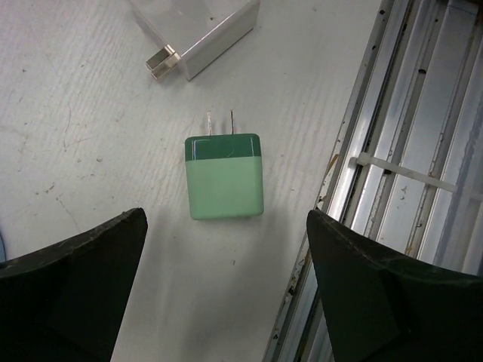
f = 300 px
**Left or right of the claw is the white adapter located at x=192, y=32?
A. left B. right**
A. left

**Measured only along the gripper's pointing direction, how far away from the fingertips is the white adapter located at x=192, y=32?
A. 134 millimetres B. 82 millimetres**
B. 82 millimetres

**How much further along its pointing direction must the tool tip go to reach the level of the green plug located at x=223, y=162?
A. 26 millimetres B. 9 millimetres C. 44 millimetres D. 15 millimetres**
A. 26 millimetres

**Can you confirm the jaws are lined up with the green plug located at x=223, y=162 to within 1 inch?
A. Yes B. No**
A. Yes

